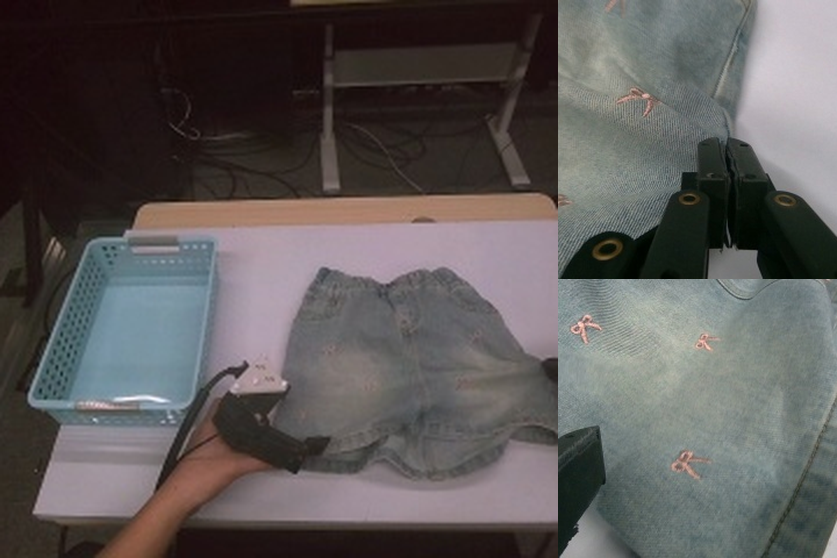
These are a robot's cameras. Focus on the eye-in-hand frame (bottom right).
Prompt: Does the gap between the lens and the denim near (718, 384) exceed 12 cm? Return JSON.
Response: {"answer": true}

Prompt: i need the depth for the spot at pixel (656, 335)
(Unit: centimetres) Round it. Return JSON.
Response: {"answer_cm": 19}

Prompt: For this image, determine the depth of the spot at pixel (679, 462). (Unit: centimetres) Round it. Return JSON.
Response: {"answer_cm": 13}

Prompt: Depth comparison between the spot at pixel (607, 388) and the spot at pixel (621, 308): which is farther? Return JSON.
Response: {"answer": "spot at pixel (621, 308)"}

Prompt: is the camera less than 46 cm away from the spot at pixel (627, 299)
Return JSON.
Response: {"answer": true}

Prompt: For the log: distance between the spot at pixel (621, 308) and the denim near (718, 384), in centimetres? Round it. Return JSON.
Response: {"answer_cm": 9}

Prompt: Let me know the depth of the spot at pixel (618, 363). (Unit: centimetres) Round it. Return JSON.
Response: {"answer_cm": 16}

